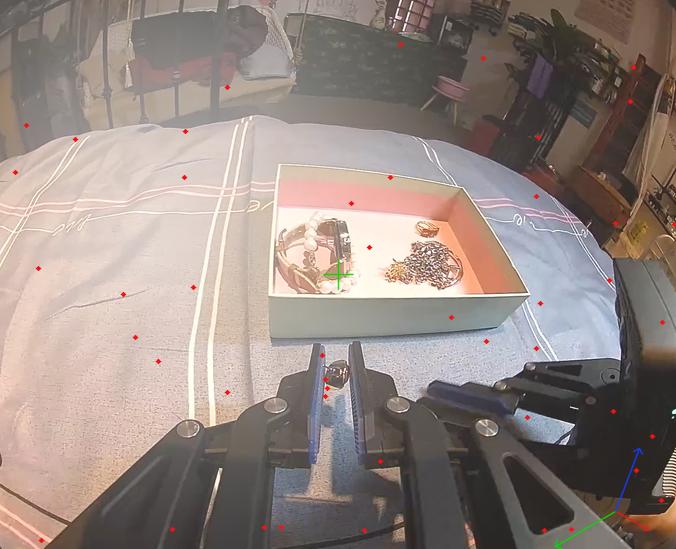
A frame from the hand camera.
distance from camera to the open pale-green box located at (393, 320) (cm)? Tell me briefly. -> Maybe 19 cm.
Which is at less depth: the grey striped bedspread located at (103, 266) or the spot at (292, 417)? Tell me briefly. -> The spot at (292, 417) is in front.
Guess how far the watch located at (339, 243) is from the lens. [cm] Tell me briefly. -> The depth is 21 cm.
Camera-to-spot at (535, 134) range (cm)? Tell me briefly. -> Roughly 189 cm from the viewpoint.
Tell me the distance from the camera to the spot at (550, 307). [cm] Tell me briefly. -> Roughly 27 cm.
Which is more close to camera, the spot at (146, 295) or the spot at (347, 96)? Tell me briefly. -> Looks like the spot at (146, 295).
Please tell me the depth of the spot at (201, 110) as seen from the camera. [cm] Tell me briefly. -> Close to 107 cm.
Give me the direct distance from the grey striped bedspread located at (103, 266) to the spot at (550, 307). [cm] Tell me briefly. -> Around 47 cm.
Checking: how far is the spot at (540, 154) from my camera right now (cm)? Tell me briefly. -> The depth is 200 cm.
